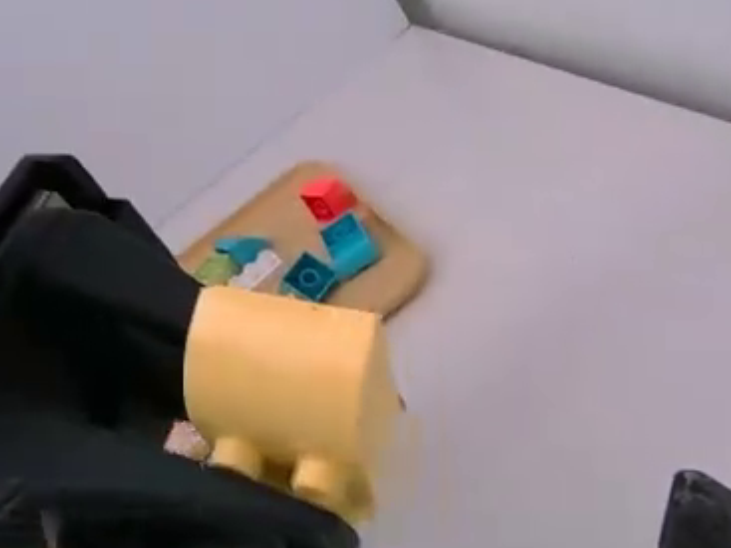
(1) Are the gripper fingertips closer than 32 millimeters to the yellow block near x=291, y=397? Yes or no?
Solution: no
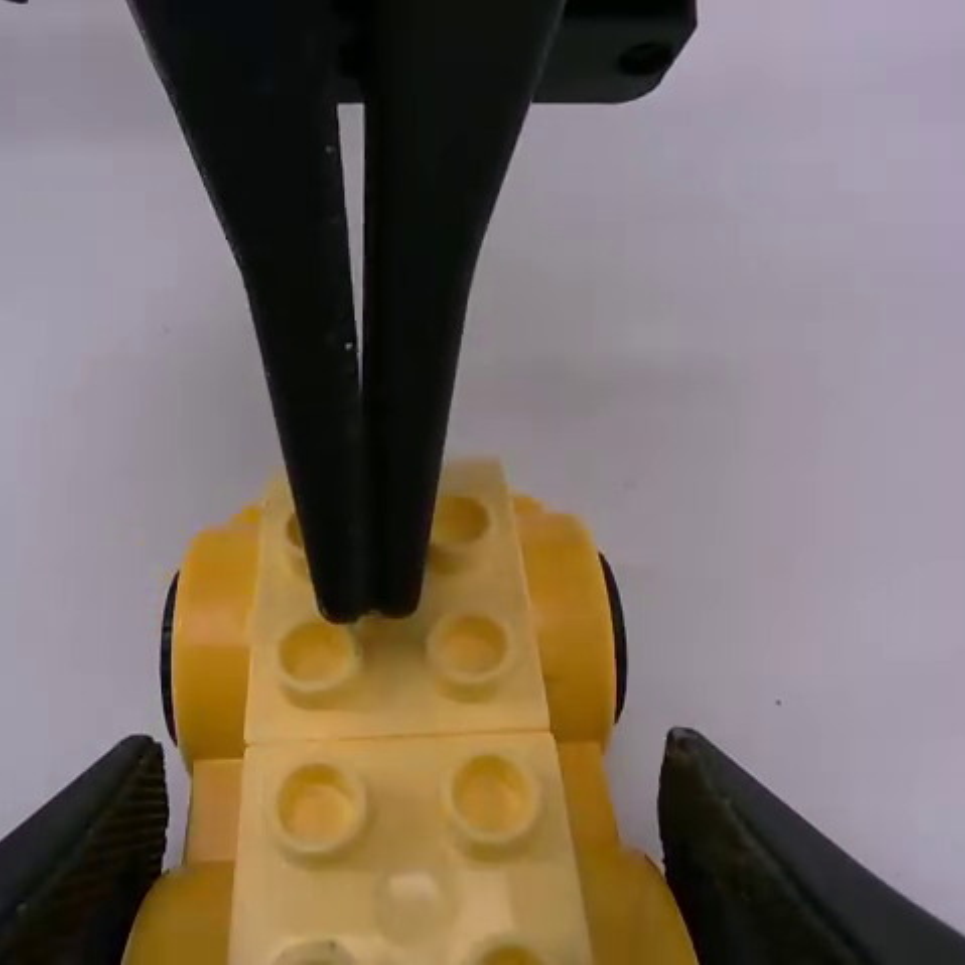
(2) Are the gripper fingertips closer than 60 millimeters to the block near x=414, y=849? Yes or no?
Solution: yes
